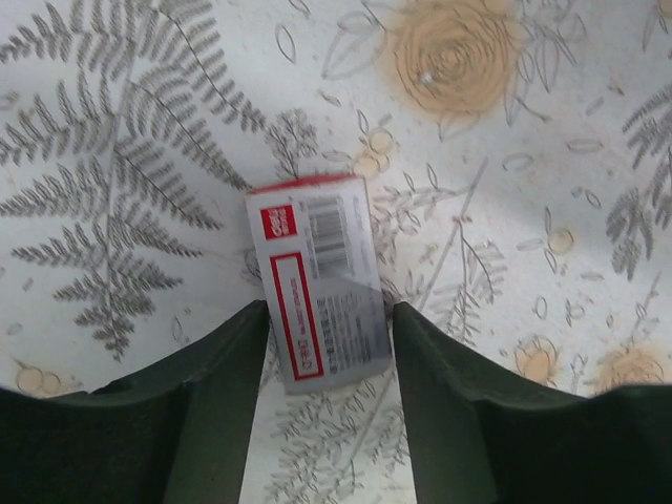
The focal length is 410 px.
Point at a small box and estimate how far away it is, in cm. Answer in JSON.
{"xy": [311, 225], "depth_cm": 13.1}
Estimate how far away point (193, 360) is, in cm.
9.0
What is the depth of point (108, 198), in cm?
14.5
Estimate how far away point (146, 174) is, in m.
0.143
